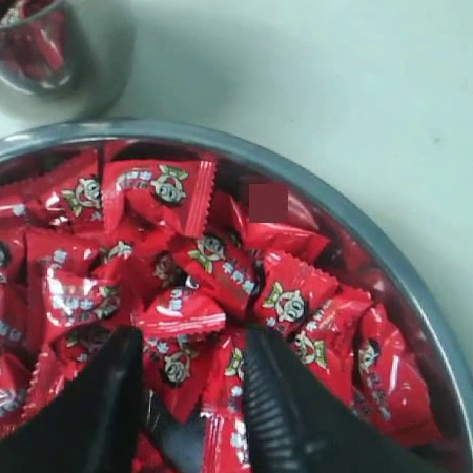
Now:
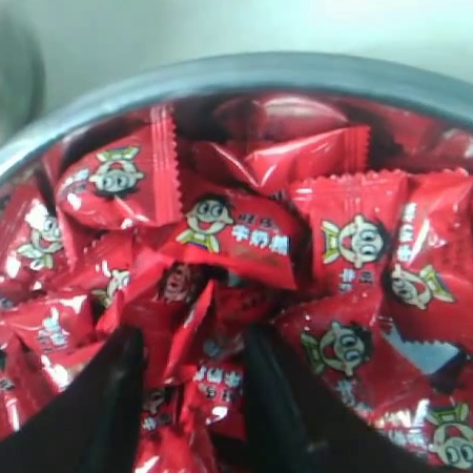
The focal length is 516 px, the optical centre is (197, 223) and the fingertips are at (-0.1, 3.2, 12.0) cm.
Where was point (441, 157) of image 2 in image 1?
[360, 281]
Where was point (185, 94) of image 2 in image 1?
[236, 158]
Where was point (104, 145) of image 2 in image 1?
[162, 159]
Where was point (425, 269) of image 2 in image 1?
[318, 341]
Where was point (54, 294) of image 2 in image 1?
[72, 236]
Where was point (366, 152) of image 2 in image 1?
[318, 255]
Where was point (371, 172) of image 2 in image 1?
[319, 270]
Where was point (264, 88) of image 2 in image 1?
[284, 183]
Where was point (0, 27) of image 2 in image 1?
[128, 35]
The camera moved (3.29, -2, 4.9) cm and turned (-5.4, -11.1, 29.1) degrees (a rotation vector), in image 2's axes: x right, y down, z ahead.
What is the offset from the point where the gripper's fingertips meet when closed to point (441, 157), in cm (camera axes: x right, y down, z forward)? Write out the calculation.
Match in image 1: (360, 281)
Lens distortion: small
With the camera's turn undone = (360, 281) rotated by (5.4, 11.1, -29.1) degrees = (471, 116)
Parallax in y = 116 - 157 = -41 px
Pixels from centre = 116 - 223 = -107 px
Depth = (focal length * move down - pixels from centre * move ahead) / parallax = (516 * (-2) - (-107) * 4.9) / (-41) = (-1032 - (-524.3)) / (-41) = -507.7 / (-41) = 12.4 cm
Right of the camera = (x - centre x) * depth / focal length = (441 - 197) * 12.4 / 516 = 5.9 cm
Down from the camera = (y - centre y) * depth / focal length = (157 - 223) * 12.4 / 516 = -1.6 cm
From the fingertips = (right, down, depth) - fingertips = (5.9, -1.6, 12.4) - (-0.1, 3.2, 12.0) = (6.0, -4.8, 0.4) cm
Between the fingers? no
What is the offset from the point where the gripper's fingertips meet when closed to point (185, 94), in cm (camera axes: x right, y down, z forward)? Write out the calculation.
Match in image 1: (236, 158)
Lens distortion: small
With the camera's turn undone = (236, 158) rotated by (5.4, 11.1, -29.1) degrees = (285, 70)
Parallax in x = 285 - 185 = 100 px
Pixels from centre = 285 - 197 = 88 px
Depth = (focal length * move right - pixels from centre * move ahead) / parallax = (516 * 3.29 - 88 * 4.9) / 100 = (1697.64 - 431.2) / 100 = 1266.44 / 100 = 12.7 cm
Right of the camera = (x - centre x) * depth / focal length = (185 - 197) * 12.7 / 516 = -0.3 cm
Down from the camera = (y - centre y) * depth / focal length = (94 - 223) * 12.7 / 516 = -3.2 cm
From the fingertips = (right, down, depth) - fingertips = (-0.3, -3.2, 12.7) - (-0.1, 3.2, 12.0) = (-0.2, -6.4, 0.7) cm
Between the fingers? no
